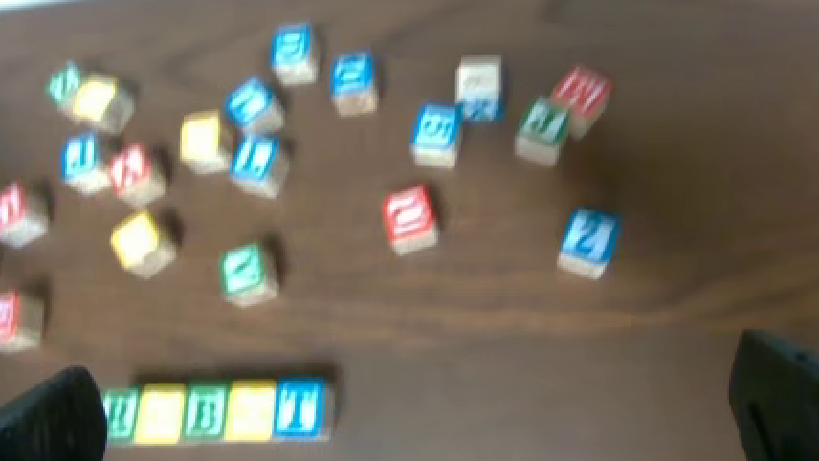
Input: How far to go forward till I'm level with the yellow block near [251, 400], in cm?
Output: 22.0cm
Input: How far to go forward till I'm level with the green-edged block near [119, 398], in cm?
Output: 23.2cm
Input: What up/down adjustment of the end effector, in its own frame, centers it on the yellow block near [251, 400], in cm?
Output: 21.4cm down
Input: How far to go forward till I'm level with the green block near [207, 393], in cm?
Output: 22.8cm
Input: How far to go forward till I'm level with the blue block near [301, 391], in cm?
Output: 22.1cm
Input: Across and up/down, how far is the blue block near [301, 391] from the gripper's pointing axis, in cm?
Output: 6.0cm left / 20.7cm down
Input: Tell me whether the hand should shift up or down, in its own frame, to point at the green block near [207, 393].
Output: down
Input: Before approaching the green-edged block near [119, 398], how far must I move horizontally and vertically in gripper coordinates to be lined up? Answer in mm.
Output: 181mm left / 226mm down
